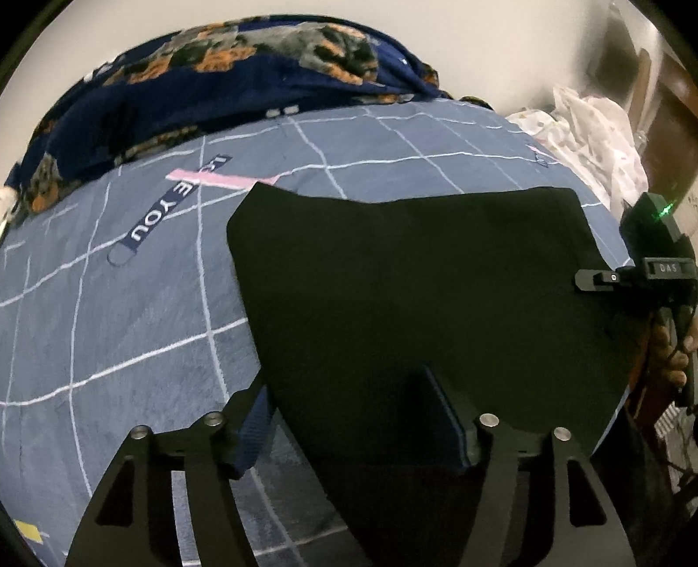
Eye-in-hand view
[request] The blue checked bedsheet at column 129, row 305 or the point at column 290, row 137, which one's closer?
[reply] the blue checked bedsheet at column 129, row 305
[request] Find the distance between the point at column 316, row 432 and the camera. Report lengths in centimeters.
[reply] 11.0 centimeters
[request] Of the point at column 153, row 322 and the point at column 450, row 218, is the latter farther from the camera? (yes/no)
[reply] yes
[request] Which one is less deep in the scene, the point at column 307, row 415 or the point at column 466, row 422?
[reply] the point at column 466, row 422
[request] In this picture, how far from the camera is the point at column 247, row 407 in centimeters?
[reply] 8.3 centimeters
